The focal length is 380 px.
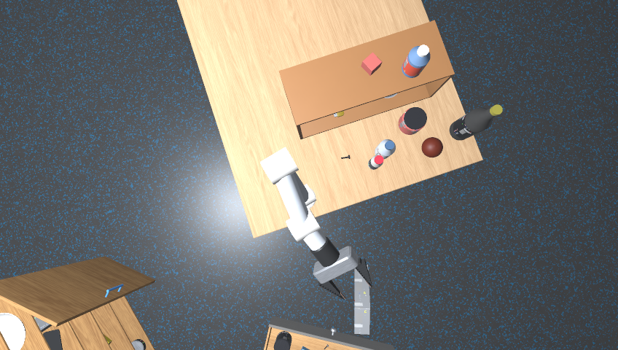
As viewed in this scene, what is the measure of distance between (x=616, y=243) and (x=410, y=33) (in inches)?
71.87

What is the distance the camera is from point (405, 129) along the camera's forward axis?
135.6 centimetres

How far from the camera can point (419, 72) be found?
3.743 ft

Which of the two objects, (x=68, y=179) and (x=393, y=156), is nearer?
(x=393, y=156)

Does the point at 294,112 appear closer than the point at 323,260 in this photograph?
No

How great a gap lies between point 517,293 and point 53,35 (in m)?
3.07

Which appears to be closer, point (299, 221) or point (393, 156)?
point (299, 221)

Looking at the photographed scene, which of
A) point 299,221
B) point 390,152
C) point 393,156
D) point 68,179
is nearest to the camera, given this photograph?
point 299,221

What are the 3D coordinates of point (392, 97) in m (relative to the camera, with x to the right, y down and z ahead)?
(0.313, -0.291, 1.415)

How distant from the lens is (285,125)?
1.43 m

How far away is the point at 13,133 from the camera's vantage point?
222.8 centimetres

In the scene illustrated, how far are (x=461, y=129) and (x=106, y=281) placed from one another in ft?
5.71

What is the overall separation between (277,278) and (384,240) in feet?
2.08

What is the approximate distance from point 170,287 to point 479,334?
1725 mm

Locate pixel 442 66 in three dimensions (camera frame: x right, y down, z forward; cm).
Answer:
(41.8, -33.8, 118.0)

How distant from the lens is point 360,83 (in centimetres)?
118.3

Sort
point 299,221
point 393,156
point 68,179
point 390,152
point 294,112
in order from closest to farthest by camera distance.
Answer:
point 299,221 → point 294,112 → point 390,152 → point 393,156 → point 68,179

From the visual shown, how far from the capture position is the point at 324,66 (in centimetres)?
119.1

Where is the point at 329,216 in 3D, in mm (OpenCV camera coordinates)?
(113, 237, 2133)

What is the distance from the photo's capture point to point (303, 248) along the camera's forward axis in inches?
83.55

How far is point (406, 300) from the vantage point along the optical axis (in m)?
2.08

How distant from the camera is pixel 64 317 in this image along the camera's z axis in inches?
54.54

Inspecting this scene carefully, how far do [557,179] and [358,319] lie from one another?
5.664 ft
